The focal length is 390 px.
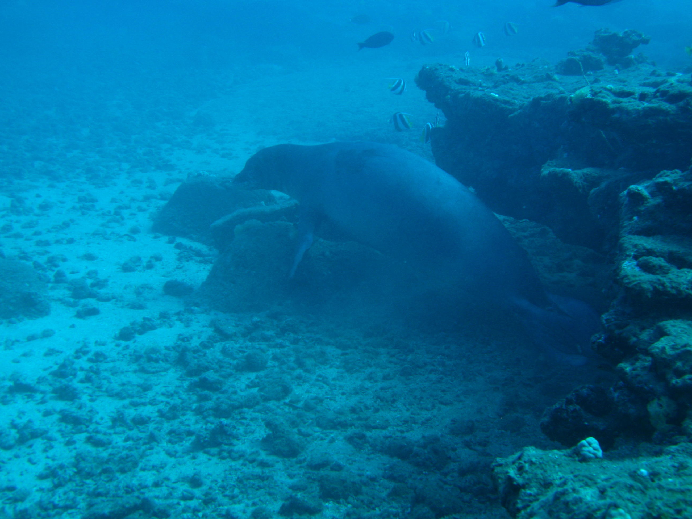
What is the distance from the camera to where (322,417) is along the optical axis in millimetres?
3643

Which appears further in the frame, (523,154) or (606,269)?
(523,154)

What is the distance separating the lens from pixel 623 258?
2.39m

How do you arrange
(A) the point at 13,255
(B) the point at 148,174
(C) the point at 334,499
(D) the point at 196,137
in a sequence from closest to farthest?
(C) the point at 334,499 → (A) the point at 13,255 → (B) the point at 148,174 → (D) the point at 196,137

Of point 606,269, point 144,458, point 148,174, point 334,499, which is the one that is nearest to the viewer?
point 334,499

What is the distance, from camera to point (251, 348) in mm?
4692

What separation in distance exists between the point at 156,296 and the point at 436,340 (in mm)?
4309

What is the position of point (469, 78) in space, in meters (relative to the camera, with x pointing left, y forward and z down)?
(-2.14, 6.58, -3.14)

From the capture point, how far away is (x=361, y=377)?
409cm

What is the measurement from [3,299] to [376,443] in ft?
19.2

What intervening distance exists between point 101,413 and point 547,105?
6.38 meters

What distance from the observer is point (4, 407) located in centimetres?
430

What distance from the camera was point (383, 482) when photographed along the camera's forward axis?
9.51ft

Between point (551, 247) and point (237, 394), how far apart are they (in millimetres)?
4408

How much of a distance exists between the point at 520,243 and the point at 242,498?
4607 mm

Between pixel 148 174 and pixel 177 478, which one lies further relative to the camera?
pixel 148 174

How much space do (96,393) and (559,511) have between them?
466 centimetres

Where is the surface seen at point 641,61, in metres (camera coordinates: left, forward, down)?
(-6.23, 7.89, -4.17)

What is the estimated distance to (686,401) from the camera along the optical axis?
1654 millimetres

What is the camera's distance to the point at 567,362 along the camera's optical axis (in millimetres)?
3491

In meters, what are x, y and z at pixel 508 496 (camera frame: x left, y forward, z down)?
(-0.66, 1.58, 0.95)

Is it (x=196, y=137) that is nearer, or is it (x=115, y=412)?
(x=115, y=412)

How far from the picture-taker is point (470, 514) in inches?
81.3
